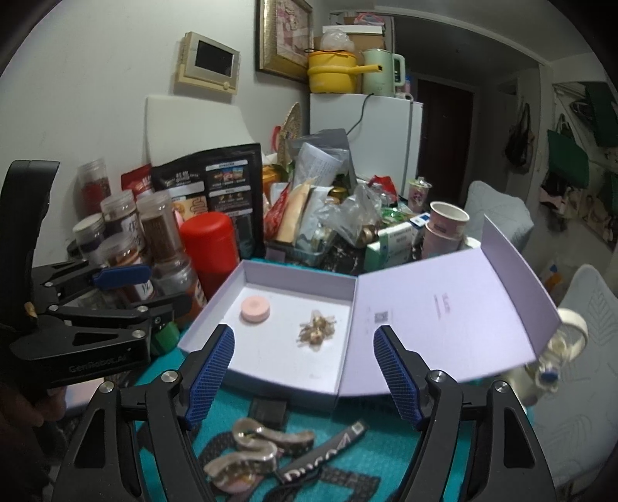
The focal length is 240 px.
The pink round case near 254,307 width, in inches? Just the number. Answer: 2
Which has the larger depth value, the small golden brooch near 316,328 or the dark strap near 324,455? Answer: small golden brooch
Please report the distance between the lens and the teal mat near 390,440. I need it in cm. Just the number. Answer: 22
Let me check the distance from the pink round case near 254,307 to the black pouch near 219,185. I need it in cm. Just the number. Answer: 26
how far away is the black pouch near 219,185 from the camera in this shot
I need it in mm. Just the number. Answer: 446
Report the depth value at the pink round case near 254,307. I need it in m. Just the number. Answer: 0.40
